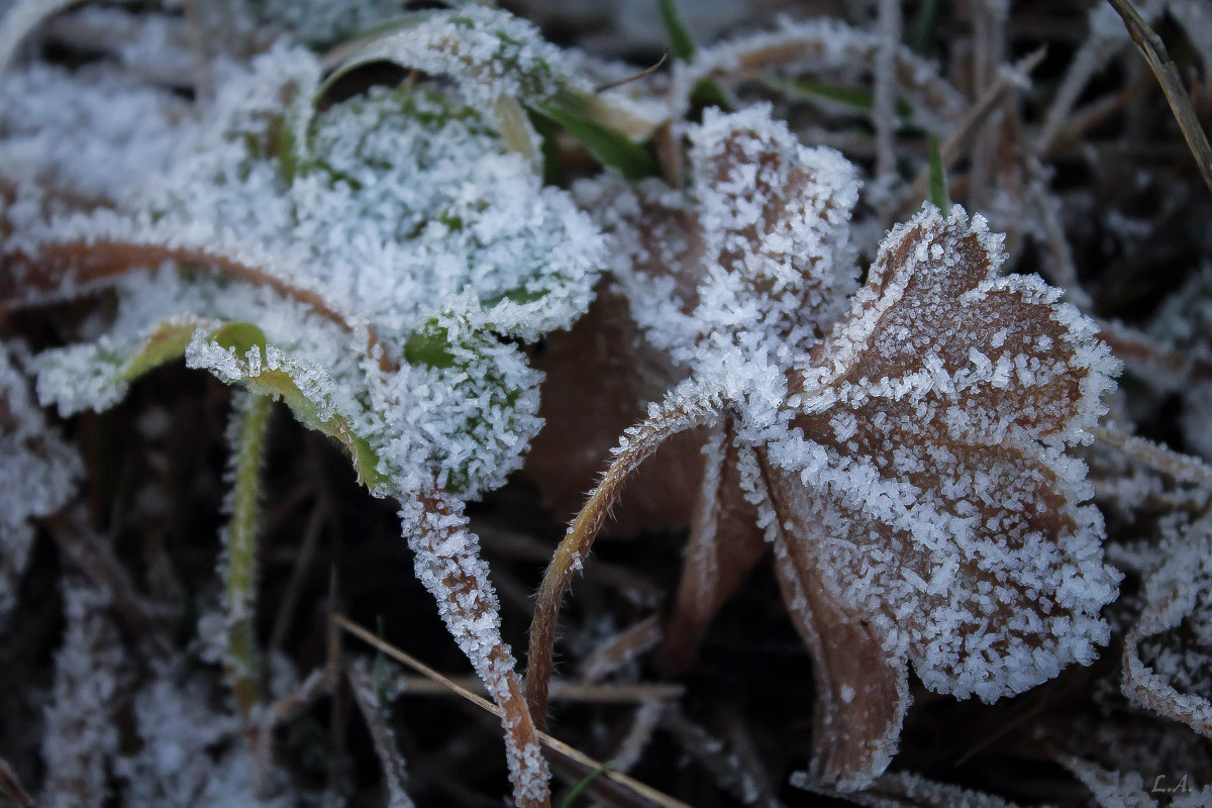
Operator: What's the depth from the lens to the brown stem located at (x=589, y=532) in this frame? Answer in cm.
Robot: Around 8.0 centimeters.
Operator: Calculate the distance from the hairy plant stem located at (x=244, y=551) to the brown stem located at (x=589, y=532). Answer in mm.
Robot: Around 33 millimeters.
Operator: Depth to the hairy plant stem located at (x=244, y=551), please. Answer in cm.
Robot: Around 9.3 centimeters.
